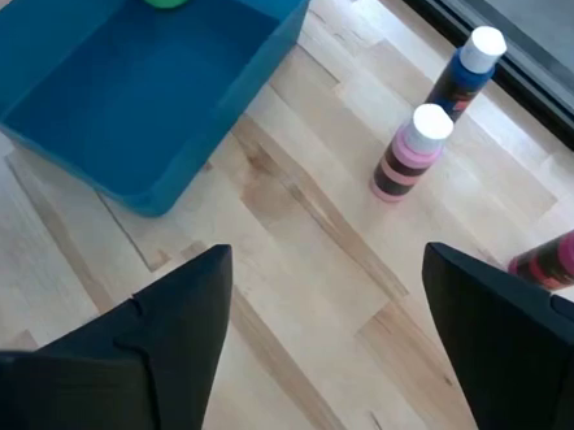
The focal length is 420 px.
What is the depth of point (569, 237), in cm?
28.0
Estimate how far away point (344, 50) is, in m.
0.41
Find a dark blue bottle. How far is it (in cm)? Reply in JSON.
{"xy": [469, 72], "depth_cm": 31.9}
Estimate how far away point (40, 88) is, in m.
0.37
